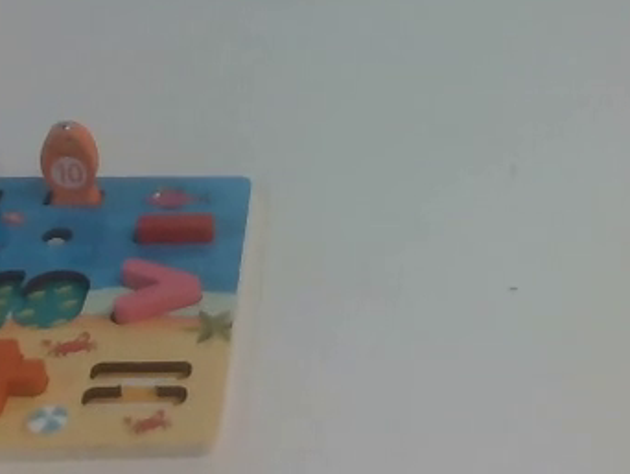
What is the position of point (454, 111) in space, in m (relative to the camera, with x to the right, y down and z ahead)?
(0.073, -0.066, 0.582)

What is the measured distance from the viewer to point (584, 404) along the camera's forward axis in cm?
38.1

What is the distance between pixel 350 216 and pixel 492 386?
0.422 feet

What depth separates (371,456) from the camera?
1.190 ft

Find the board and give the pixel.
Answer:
[218, 201]

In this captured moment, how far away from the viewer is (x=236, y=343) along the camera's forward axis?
416mm

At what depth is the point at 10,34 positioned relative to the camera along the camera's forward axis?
69.5 cm

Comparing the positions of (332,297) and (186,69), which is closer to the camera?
(332,297)

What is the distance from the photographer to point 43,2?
74.3cm

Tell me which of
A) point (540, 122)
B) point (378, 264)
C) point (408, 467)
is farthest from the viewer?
point (540, 122)

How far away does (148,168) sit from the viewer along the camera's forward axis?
1.762 feet

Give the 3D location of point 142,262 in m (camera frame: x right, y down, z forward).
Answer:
(-0.069, 0.010, 0.445)

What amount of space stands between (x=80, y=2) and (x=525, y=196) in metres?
0.37

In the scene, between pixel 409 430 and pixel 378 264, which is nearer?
pixel 409 430

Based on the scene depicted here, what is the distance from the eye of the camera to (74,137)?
0.48 m

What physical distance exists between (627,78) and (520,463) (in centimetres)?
31.9

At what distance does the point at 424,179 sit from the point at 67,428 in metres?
0.22

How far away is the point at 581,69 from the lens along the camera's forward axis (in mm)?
626
